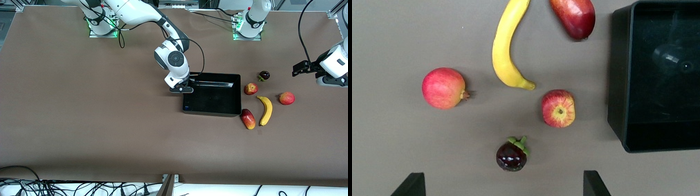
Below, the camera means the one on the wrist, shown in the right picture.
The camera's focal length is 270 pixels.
* **the apple at pixel (x=558, y=108) lateral side:** Right.
* **gripper advance to level with the apple at pixel (x=558, y=108):** 32 cm.
